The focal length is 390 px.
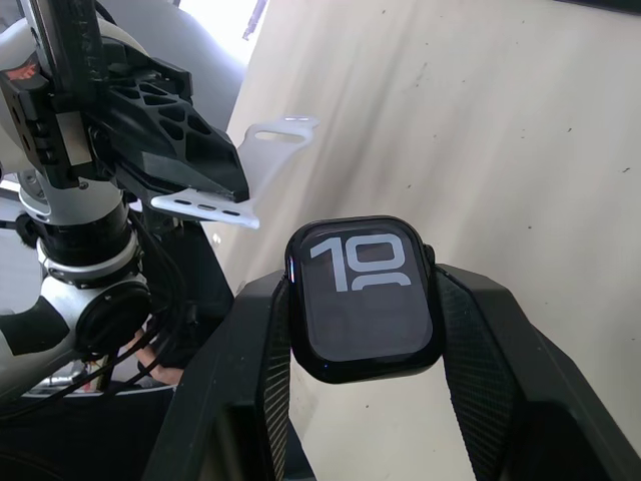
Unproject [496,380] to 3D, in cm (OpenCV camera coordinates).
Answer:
(2.8, 2.3, 6.3)

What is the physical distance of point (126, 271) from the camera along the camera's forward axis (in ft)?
1.004

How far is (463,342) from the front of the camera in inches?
3.07

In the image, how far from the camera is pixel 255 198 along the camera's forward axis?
11.1 centimetres

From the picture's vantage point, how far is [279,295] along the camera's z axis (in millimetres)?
85

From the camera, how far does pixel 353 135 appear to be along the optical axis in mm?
280

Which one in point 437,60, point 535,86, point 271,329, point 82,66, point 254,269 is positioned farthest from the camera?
point 254,269

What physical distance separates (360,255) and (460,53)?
6.33 inches

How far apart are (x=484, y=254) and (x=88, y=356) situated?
316 mm

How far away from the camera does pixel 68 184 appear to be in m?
0.145

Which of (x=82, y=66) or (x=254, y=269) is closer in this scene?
(x=82, y=66)

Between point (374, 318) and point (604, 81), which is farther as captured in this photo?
point (604, 81)

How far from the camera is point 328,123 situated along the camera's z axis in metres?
0.324

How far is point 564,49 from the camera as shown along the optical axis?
0.150m

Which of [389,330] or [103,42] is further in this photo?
[103,42]

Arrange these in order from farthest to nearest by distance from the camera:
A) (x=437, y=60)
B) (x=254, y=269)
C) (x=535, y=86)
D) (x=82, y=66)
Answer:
(x=254, y=269) → (x=437, y=60) → (x=535, y=86) → (x=82, y=66)

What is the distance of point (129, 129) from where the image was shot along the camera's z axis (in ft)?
0.386

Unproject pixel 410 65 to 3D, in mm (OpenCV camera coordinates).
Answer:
(56, -106, 242)

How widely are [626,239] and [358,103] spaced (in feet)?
0.684

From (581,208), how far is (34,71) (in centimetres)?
18.6

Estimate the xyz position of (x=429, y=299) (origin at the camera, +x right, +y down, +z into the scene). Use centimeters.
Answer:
(2.5, 1.4, 9.0)

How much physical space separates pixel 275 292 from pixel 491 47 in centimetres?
16.8

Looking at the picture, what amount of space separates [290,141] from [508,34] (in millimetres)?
116
